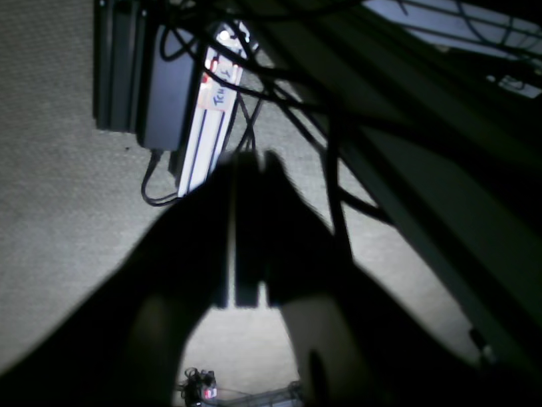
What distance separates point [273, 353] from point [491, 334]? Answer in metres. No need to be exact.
1.38 metres.
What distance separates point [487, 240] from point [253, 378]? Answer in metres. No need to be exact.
1.55 metres.
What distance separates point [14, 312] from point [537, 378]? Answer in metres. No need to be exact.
0.99 metres.
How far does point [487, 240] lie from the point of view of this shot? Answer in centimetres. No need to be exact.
14 centimetres.
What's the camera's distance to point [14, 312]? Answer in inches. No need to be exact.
32 inches.
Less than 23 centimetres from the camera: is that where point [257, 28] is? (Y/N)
N.
